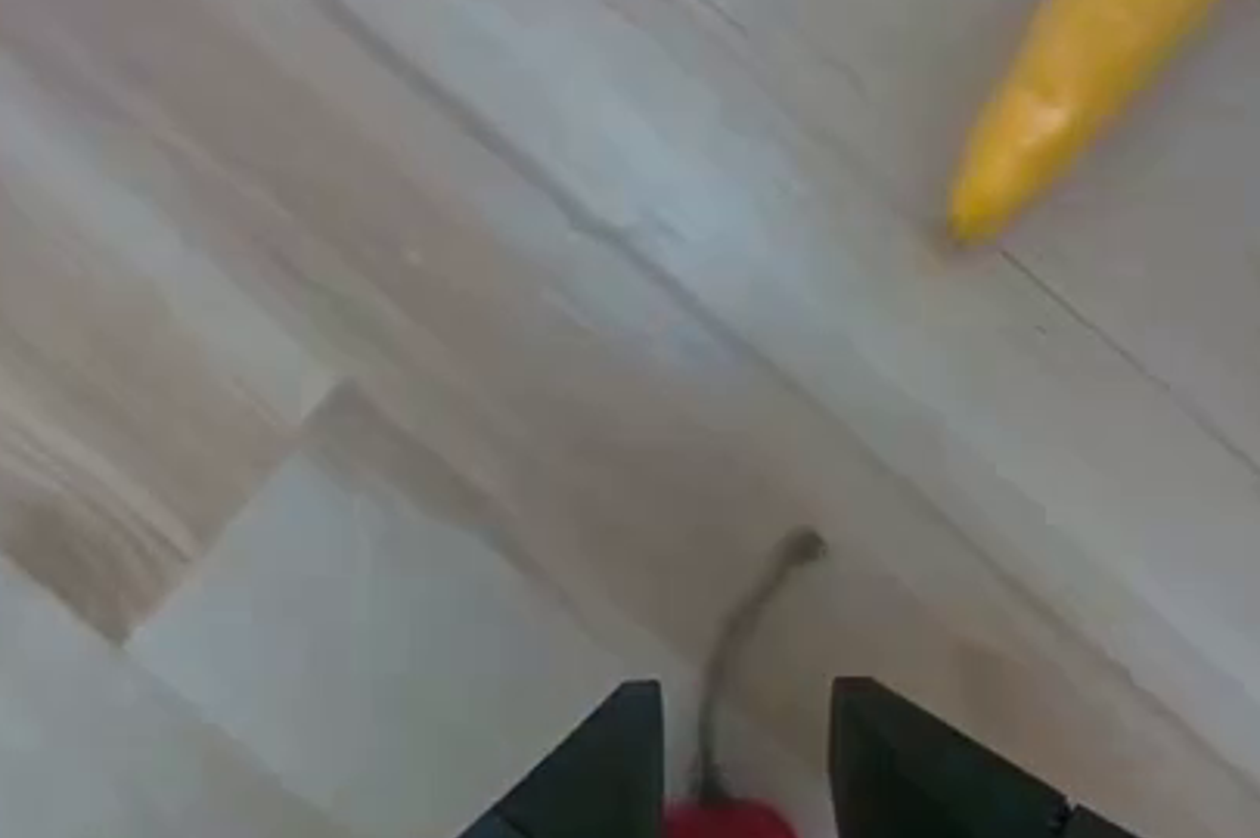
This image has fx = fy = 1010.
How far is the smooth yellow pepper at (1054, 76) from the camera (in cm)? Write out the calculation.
Actual size ~ 1.3 cm
Edges: (1022, 45), (1105, 124)
Size in the image = sqrt((1105 - 1022)**2 + (124 - 45)**2) = 115 px
Distance = focal length * actual size / size in the image = 1010 * 1.3 / 115 = 11.4 cm
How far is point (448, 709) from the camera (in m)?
0.124
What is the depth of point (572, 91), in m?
0.123
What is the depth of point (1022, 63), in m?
0.116
